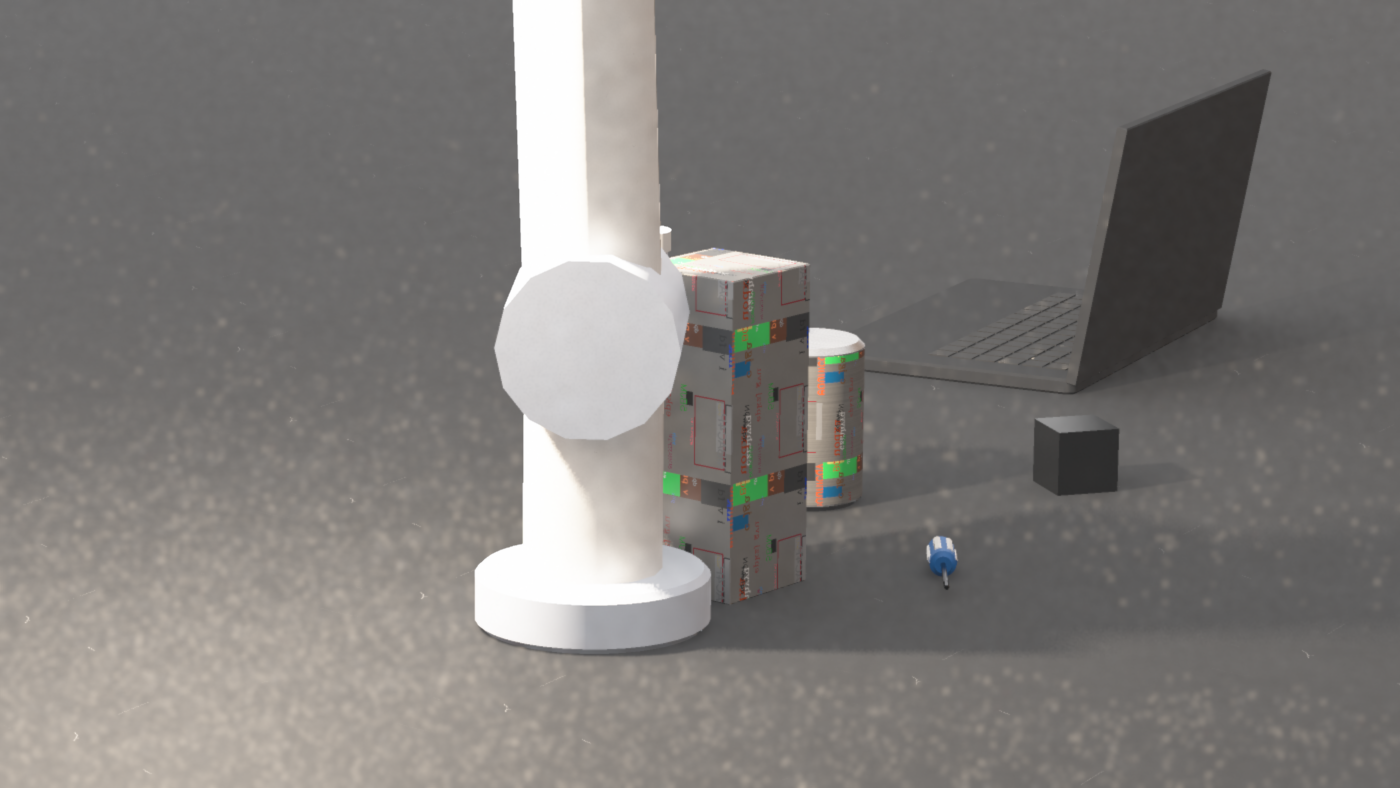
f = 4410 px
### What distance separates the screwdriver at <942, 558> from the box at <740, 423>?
Approximately 0.17 meters.

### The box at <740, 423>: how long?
Approximately 0.22 meters.

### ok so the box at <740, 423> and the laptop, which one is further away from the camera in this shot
The laptop.

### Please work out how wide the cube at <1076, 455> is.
Approximately 0.06 meters.

